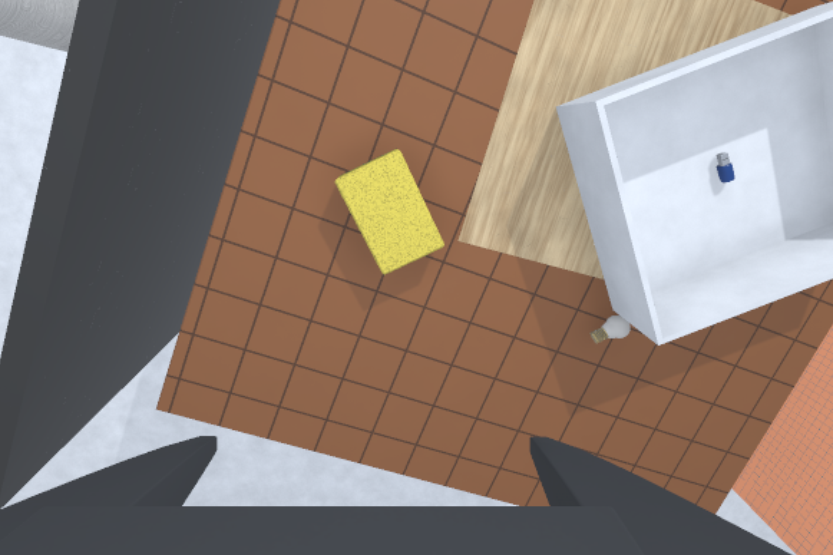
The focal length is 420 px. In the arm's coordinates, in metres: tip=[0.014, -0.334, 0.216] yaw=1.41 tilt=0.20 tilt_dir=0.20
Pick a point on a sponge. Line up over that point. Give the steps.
Sponge: at (389, 211)
Where the gripper would land: (381, 219)
Gap right in the image ≈ 0.008 m
Gap up in the image ≈ 0.008 m
Image right, in the arm's axes = (cos(yaw), sin(yaw)) = (cos(1.41), sin(1.41)) = (0.160, 0.987)
Image up, in the arm's axes = (-sin(yaw), cos(yaw)) = (-0.987, 0.160)
Move = gap right · image right + gap up · image up = 0.008 · (0.160, 0.987) + 0.008 · (-0.987, 0.160) = (-0.007, 0.009) m
Target = tip + move = (0.014, -0.334) + (-0.007, 0.009) = (0.007, -0.325) m
Distance to move = √((-0.007)² + 0.009²) = 0.011 m
Lined up already (within 0.02 m)? 0.011 < 0.02, so yes
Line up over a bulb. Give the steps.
Bulb: at (611, 329)
Where the gripper would land: (381, 219)
Gap right in the image ≈ 0.250 m
Gap up in the image ≈ -0.128 m
Image right, in the arm's axes = (cos(yaw), sin(yaw)) = (cos(1.41), sin(1.41)) = (0.160, 0.987)
Image up, in the arm's axes = (-sin(yaw), cos(yaw)) = (-0.987, 0.160)
Move = gap right · image right + gap up · image up = 0.250 · (0.160, 0.987) + (-0.128) · (-0.987, 0.160) = (0.166, 0.226) m
Target = tip + move = (0.014, -0.334) + (0.166, 0.226) = (0.180, -0.108) m
Distance to move = √(0.166² + 0.226²) = 0.280 m
Lined up already (within 0.02 m)? 0.280 ≥ 0.02, so no
